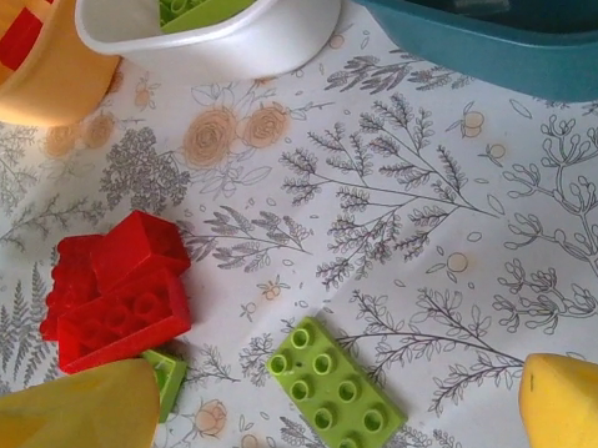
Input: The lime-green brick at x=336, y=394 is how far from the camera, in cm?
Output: 21.1
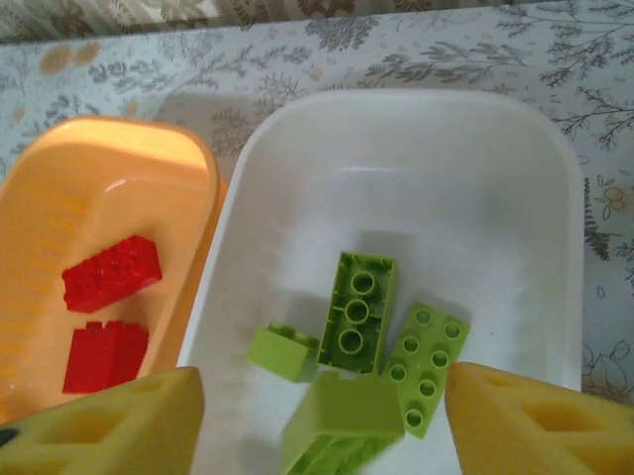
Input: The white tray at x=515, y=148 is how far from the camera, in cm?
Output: 19.1
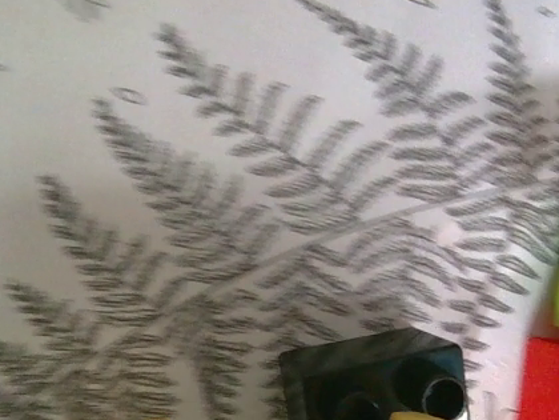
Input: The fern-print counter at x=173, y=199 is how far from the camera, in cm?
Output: 10.4
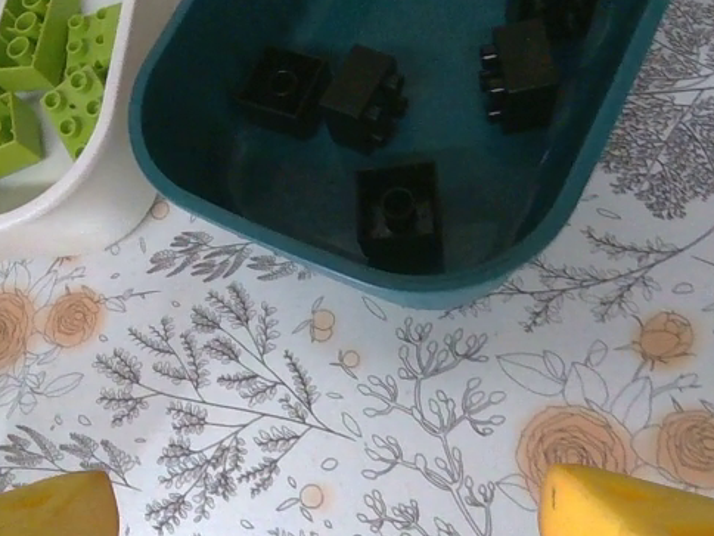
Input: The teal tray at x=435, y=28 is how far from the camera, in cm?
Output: 27.4
